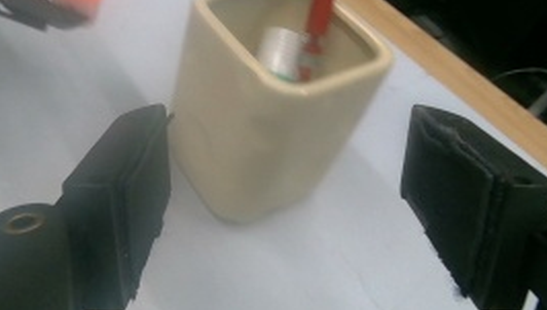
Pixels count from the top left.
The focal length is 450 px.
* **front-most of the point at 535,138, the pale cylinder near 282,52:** pale cylinder near 282,52
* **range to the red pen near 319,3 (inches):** 8.7
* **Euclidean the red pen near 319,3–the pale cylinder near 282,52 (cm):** 3.4
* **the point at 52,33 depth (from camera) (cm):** 31.1
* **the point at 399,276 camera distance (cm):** 27.0
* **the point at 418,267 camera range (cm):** 27.8
